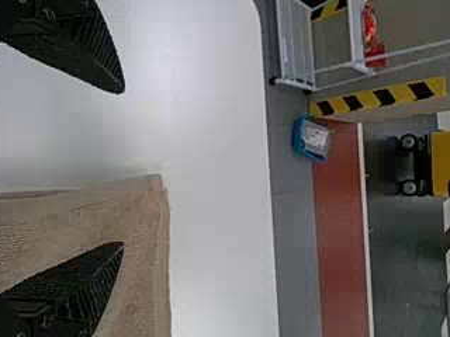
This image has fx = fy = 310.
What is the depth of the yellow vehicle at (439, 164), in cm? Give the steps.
Physical span ≈ 69.8 cm
Opposite edges: (438, 132), (441, 195)
Span in the image = sqrt((441 - 438)^2 + (195 - 132)^2) = 63 px
Distance = focal length * physical span / span in the image = 310 * 69.8 / 63 = 343.5 cm
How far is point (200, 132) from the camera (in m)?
0.349
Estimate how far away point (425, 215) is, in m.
4.483
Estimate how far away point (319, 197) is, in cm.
217.1
